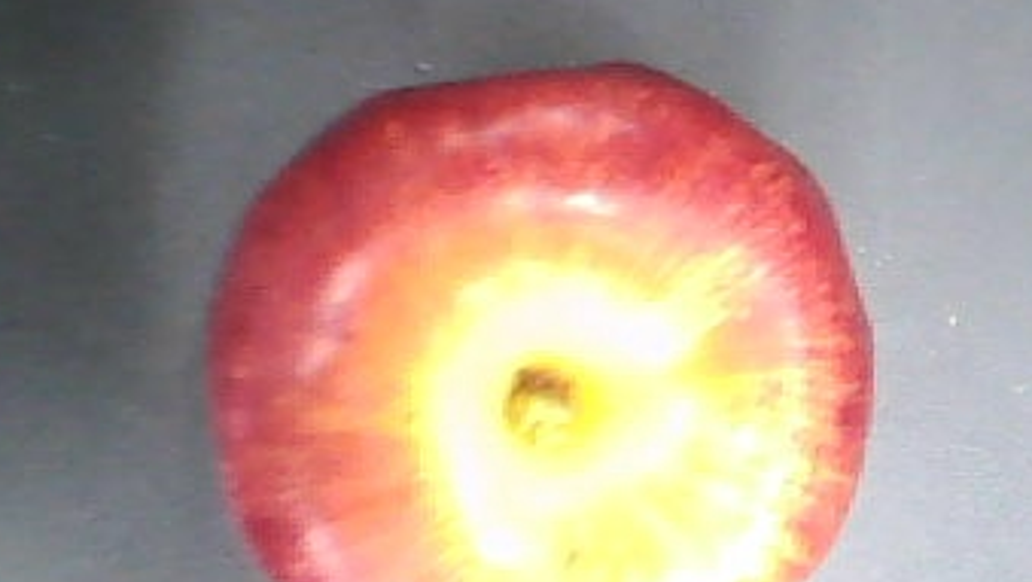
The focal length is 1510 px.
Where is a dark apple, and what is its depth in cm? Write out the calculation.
Location: (543, 345)
Endpoints: (213, 417), (867, 351)
Size in pixels = sqrt((867 - 213)**2 + (417 - 351)**2) = 657 px
Actual size ~ 7.0 cm
Distance = focal length * actual size / size in pixels = 1510 * 7.0 / 657 = 16.1 cm
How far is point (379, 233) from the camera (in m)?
0.158
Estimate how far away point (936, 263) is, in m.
0.222
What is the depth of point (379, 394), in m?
0.157
